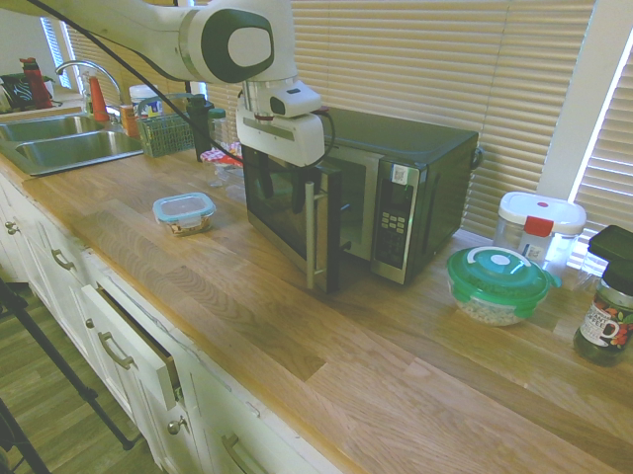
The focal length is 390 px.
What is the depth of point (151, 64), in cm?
56.3
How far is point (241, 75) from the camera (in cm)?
51.3
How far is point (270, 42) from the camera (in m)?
0.522
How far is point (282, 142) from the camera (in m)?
0.625
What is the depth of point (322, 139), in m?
0.595
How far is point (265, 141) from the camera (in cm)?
66.0
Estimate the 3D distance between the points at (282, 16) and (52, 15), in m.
0.280
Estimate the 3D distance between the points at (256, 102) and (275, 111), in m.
0.037
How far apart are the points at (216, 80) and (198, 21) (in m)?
0.071
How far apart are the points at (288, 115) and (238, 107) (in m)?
0.159
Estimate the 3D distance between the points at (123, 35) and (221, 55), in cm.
13.3
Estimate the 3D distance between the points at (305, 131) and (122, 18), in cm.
26.8
